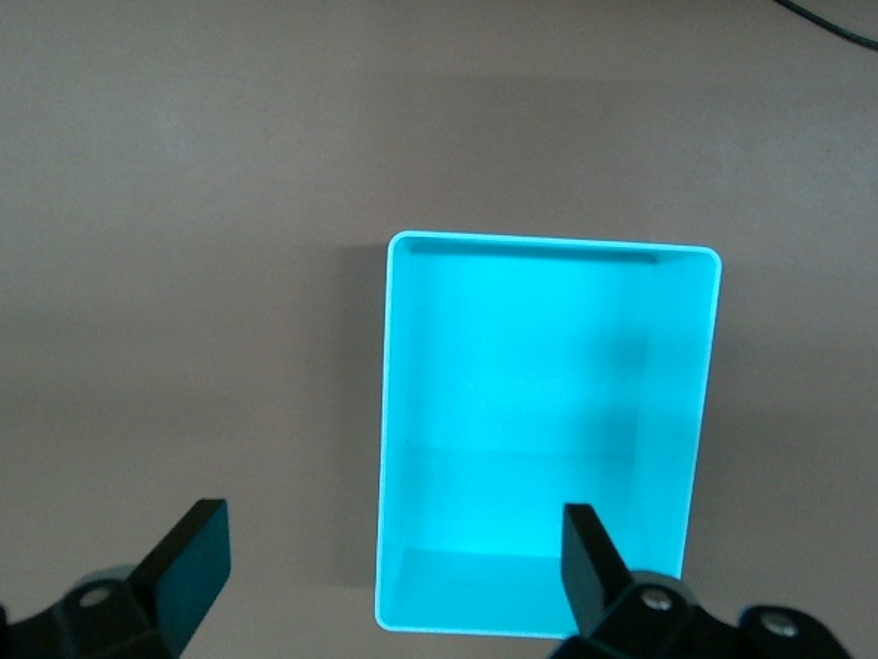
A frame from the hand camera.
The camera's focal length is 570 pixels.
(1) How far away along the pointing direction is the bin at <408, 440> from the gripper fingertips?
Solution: Roughly 35.8 centimeters.
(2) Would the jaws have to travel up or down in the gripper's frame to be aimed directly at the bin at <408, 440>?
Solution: Down.
